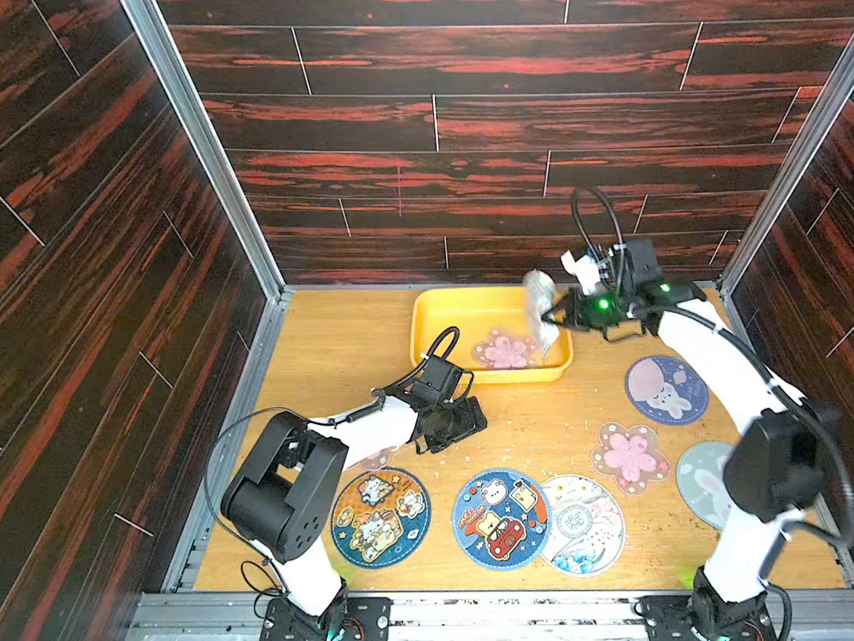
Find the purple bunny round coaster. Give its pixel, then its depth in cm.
(657, 393), 100.7 cm
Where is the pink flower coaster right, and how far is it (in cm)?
(631, 456), 92.8 cm
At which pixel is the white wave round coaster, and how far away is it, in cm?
(588, 520), 85.2 cm
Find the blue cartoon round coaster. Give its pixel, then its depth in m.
(501, 519), 0.852 m
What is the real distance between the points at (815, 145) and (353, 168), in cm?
92.5
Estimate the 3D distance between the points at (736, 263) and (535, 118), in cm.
64.5
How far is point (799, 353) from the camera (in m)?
0.984
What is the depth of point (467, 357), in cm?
106.3
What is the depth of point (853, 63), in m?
0.812
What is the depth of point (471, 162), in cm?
96.0
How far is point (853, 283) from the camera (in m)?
0.834
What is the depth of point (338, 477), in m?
0.498
